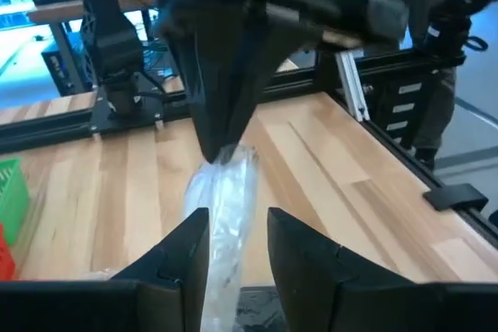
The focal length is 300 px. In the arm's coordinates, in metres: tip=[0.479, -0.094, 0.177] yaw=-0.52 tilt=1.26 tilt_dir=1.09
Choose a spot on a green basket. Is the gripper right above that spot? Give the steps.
Green basket: pixel (5, 207)
Going straight down, the gripper lands: below the picture
Offset right in the picture ~ -0.267 m
Offset up in the picture ~ 0.162 m
Picture right, in the arm's axes = (cos(yaw), sin(yaw)) = (cos(-0.52), sin(-0.52)) = (0.868, -0.497)
Picture up, in the arm's axes = (-sin(yaw), cos(yaw)) = (0.497, 0.868)
Move = offset right * picture right + offset up * picture up = -0.267 * (0.868, -0.497) + 0.162 * (0.497, 0.868) = (-0.151, 0.273) m
Goal = tip + move = (0.479, -0.094) + (-0.151, 0.273) = (0.328, 0.179) m
Distance to move = sqrt((-0.151)**2 + 0.273**2) = 0.312 m
Lined up (within 0.02 m)? 0.312 >= 0.02, so no
